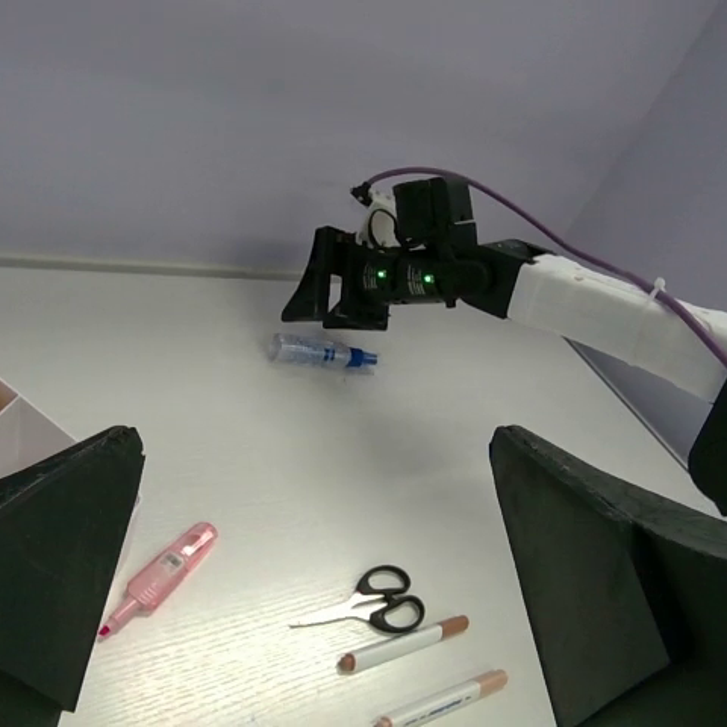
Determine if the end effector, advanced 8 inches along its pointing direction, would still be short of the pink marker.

No

